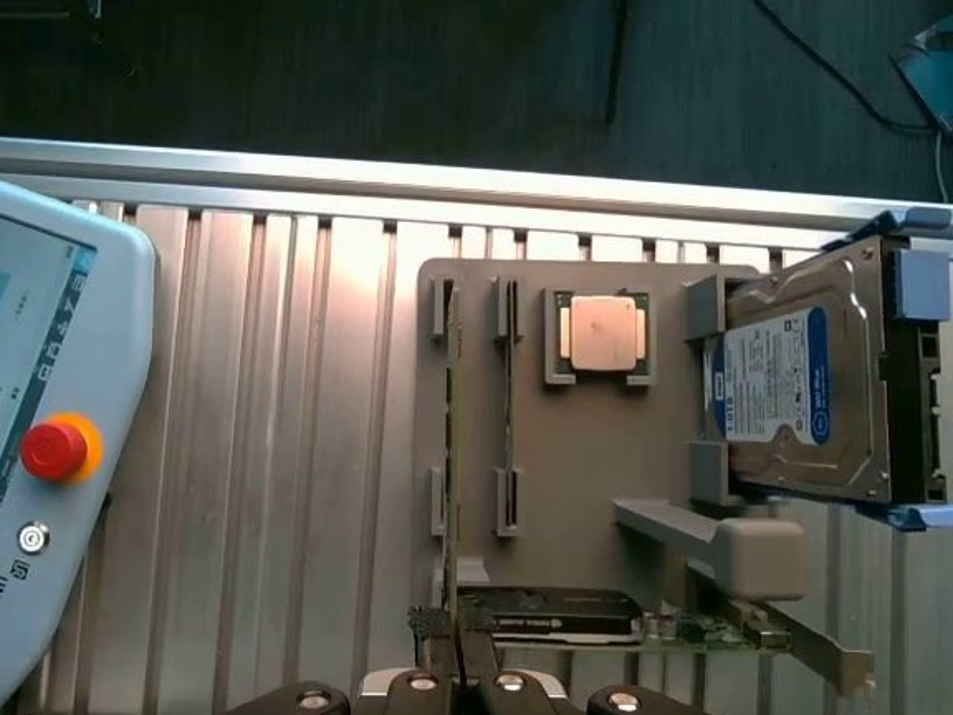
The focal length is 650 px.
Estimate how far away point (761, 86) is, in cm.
131.9
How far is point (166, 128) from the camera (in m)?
1.253
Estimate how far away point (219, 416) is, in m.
0.386
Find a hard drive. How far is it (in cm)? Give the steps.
Location: (818, 388)
Edge pixels: (816, 257), (826, 499)
Span in the image = sqrt((826 - 816)^2 + (499 - 257)^2) = 242 px
Real span: about 10.2 cm
Distance = focal length * real span / span in the image = 650 * 10.2 / 242 = 27.4 cm
